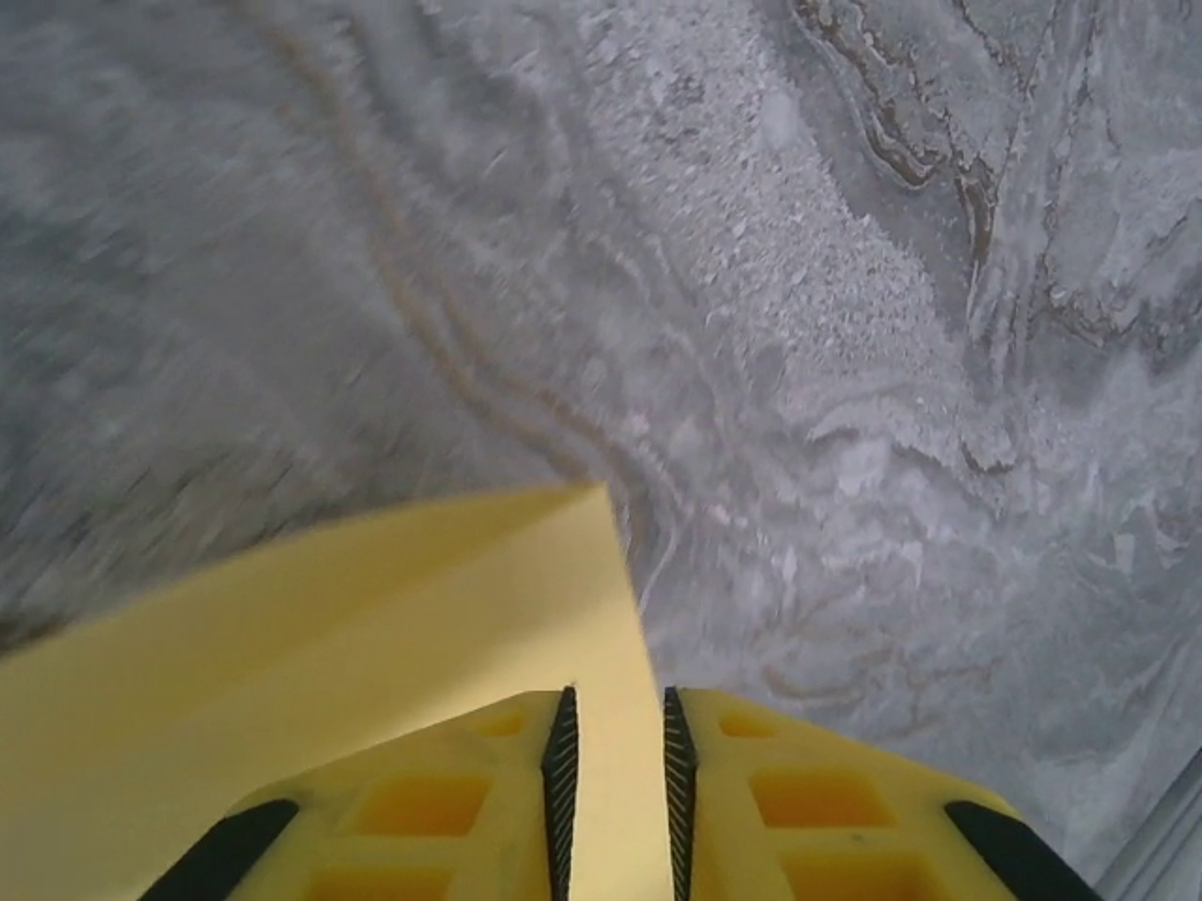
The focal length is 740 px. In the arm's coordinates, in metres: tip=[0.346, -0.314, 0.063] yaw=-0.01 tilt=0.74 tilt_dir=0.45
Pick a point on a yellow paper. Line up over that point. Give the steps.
Yellow paper: at (357, 633)
Going straight down, the gripper lands at: (456, 624)
Error right in the picture ≈ -0.017 m
Error up in the picture ≈ 0.003 m
Picture right, in the arm's axes = (cos(yaw), sin(yaw)) = (cos(-0.01), sin(-0.01)) = (1.000, -0.010)
Picture up, in the arm's axes = (-sin(yaw), cos(yaw)) = (0.010, 1.000)
Move = error right × picture right + error up × picture up = -0.017 × (1.000, -0.010) + 0.003 × (0.010, 1.000) = (-0.017, 0.003) m
Target = tip + move = (0.346, -0.314) + (-0.017, 0.003) = (0.329, -0.311) m
Length of the move = √((-0.017)² + 0.003²) = 0.017 m
Lined up before the move (within 0.02 m)? 0.017 < 0.02, so yes
